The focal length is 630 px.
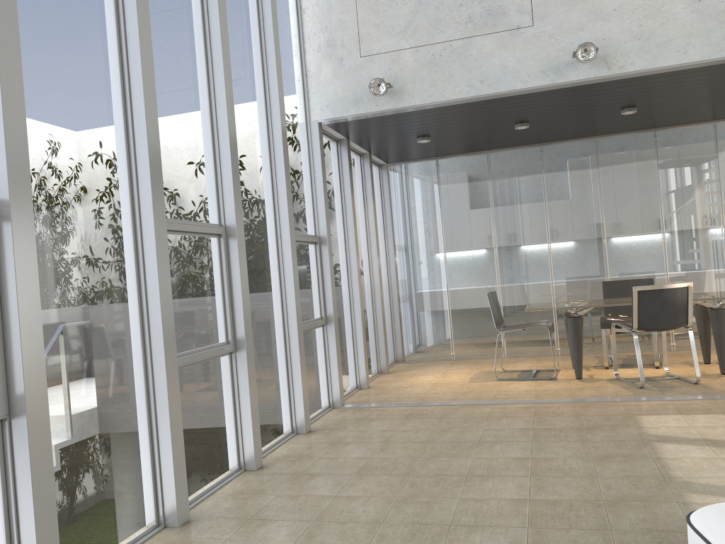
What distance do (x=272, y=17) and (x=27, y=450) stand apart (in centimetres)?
382

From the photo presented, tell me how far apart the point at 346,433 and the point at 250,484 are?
120 cm

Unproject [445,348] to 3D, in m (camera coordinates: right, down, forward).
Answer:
(1.10, 1.01, 8.34)

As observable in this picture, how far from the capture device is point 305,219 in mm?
5687

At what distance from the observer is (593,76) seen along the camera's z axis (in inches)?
205

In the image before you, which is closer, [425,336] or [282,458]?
[282,458]

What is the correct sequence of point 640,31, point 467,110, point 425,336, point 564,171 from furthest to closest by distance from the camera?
point 425,336 > point 564,171 > point 467,110 > point 640,31

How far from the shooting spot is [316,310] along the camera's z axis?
5.78 m

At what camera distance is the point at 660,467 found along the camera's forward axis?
354cm

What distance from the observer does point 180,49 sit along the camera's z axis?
3.85m

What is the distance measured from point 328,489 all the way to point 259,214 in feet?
6.94

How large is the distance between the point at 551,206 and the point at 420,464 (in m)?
4.91

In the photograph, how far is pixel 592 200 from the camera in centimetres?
785

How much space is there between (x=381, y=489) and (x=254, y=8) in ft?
12.3

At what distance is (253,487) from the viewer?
377cm

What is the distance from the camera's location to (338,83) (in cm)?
583

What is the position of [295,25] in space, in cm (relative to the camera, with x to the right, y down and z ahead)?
(-62, -229, 585)

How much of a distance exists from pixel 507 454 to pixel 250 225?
7.79 ft

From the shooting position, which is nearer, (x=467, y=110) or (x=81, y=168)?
(x=81, y=168)

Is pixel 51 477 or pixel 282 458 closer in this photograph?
pixel 51 477

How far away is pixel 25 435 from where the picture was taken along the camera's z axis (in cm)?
236

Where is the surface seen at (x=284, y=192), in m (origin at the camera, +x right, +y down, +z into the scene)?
(-0.62, -0.63, 5.00)

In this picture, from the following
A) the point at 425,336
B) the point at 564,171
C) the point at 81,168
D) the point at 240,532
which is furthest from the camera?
the point at 425,336
